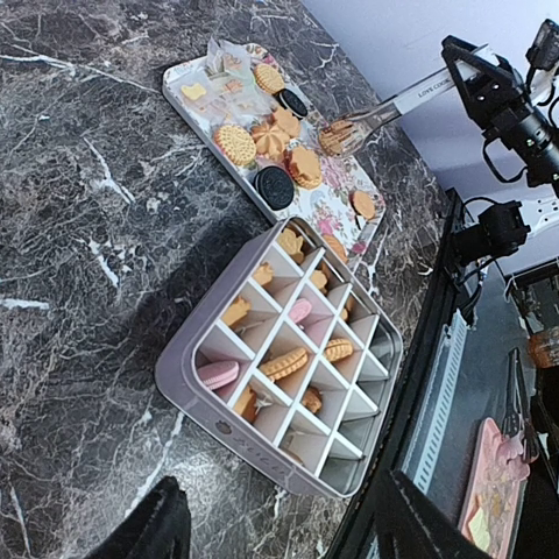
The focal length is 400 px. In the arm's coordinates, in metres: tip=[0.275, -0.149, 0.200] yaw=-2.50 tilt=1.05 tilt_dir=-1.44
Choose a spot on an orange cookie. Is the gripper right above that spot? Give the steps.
Orange cookie: pixel (303, 165)
Where the gripper would land: (92, 462)
Error right in the picture ≈ 0.165 m
Error up in the picture ≈ 0.303 m
Picture right, in the arm's axes = (cos(yaw), sin(yaw)) = (cos(-2.50), sin(-2.50)) = (-0.801, -0.598)
Picture up, in the arm's axes = (-sin(yaw), cos(yaw)) = (0.598, -0.801)
Move = error right × picture right + error up × picture up = 0.165 × (-0.801, -0.598) + 0.303 × (0.598, -0.801) = (0.049, -0.341) m
New position = tip + move = (0.275, -0.149) + (0.049, -0.341) = (0.324, -0.490) m
Length of the move = √(0.049² + (-0.341)²) = 0.345 m
Lined up (within 0.02 m)? 0.345 ≥ 0.02, so no
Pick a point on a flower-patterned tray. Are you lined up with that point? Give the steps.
Flower-patterned tray: pixel (324, 206)
Where the gripper would land: (92, 462)
Error right in the picture ≈ 0.223 m
Error up in the picture ≈ 0.288 m
Picture right, in the arm's axes = (cos(yaw), sin(yaw)) = (cos(-2.50), sin(-2.50)) = (-0.801, -0.598)
Picture up, in the arm's axes = (-sin(yaw), cos(yaw)) = (0.598, -0.801)
Move = error right × picture right + error up × picture up = 0.223 × (-0.801, -0.598) + 0.288 × (0.598, -0.801) = (-0.006, -0.364) m
New position = tip + move = (0.275, -0.149) + (-0.006, -0.364) = (0.269, -0.513) m
Length of the move = √((-0.006)² + (-0.364)²) = 0.364 m
Lined up (within 0.02 m)? 0.364 ≥ 0.02, so no
